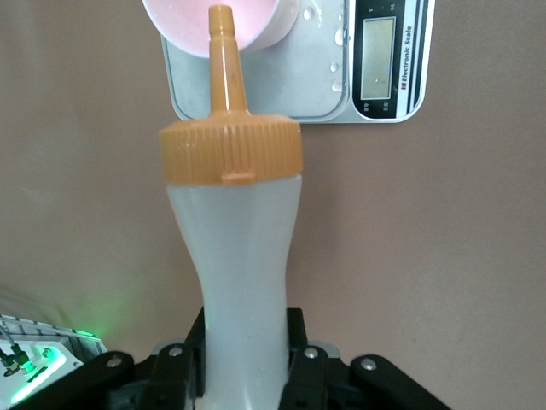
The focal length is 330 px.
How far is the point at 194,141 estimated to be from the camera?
101 millimetres

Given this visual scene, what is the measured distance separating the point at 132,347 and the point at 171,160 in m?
0.475

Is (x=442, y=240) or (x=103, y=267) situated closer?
(x=442, y=240)

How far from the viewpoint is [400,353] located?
35.8cm

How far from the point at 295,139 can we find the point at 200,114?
0.187 metres

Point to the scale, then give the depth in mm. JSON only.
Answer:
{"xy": [289, 63], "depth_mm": 241}

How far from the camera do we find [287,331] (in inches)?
5.14

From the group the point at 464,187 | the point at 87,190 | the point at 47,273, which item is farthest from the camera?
the point at 47,273

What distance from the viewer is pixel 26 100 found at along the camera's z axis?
363 millimetres

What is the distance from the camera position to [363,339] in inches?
14.33

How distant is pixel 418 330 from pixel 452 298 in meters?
0.052

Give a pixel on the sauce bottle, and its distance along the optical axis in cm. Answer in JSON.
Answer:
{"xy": [242, 256], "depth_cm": 11.2}

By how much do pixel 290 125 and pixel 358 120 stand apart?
167mm

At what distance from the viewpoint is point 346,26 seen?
8.90 inches

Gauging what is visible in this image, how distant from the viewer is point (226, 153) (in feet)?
0.331

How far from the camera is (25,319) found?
539mm

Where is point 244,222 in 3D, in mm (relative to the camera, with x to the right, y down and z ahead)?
(-10, 5, 108)

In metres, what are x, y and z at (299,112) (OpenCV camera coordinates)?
(0.018, -0.072, 0.254)

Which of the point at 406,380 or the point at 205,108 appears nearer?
the point at 406,380
